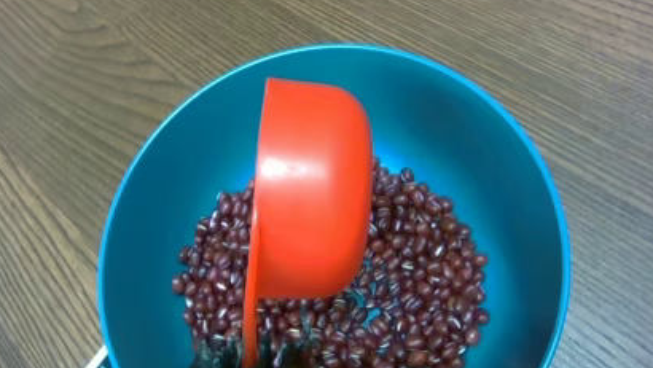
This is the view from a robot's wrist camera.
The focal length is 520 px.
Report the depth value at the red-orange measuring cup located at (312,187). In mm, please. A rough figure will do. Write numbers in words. One hundred twelve millimetres.
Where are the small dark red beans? In the blue bowl
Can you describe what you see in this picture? A red-orange cup with a handle is tipped on its side over a blue bowl containing small dark red beans, on a wood-grain surface.
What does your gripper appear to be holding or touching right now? My gripper appears to be holding the handle of a red-orange measuring cup.
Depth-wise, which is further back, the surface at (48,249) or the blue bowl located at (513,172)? The surface at (48,249).
